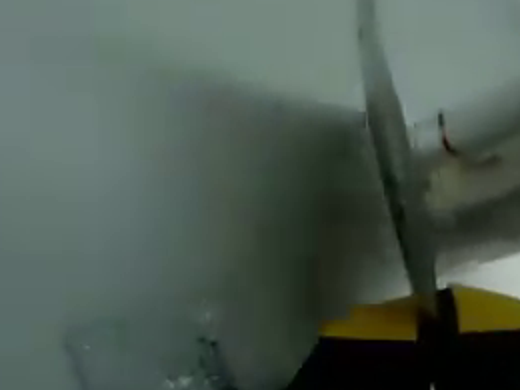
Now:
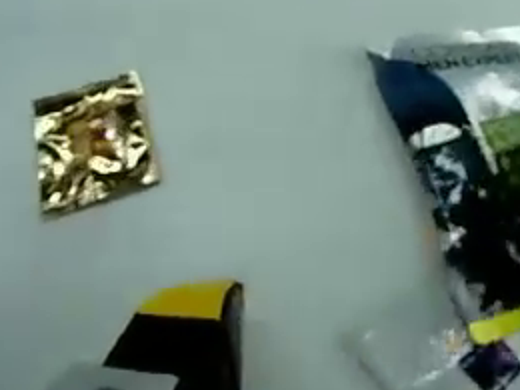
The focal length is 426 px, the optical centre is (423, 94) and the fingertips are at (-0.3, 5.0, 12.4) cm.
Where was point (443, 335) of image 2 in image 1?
[177, 381]
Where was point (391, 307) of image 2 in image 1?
[126, 320]
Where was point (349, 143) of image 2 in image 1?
[158, 102]
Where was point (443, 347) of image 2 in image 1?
out of view
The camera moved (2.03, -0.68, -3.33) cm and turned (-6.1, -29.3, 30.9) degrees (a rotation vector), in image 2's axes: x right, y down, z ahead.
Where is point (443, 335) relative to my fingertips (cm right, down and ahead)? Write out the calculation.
In image 1: (177, 381)
Lens distortion: too large to triangulate
Depth ≈ 14.3 cm
Right of the camera ≈ 0.8 cm
Down from the camera ≈ 9.2 cm
From the fingertips = (right, down, depth) − fingertips = (0.8, 9.2, 14.3) − (-0.3, 5.0, 12.4) = (1.1, 4.2, 1.9) cm
Between the fingers? no
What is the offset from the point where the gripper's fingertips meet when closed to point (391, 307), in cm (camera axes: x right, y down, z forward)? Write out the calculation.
In image 1: (126, 320)
Lens distortion: too large to triangulate
Depth ≈ 14.6 cm
Right of the camera ≈ -1.2 cm
Down from the camera ≈ 8.0 cm
From the fingertips = (right, down, depth) − fingertips = (-1.2, 8.0, 14.6) − (-0.3, 5.0, 12.4) = (-0.9, 3.0, 2.2) cm
Between the fingers? no
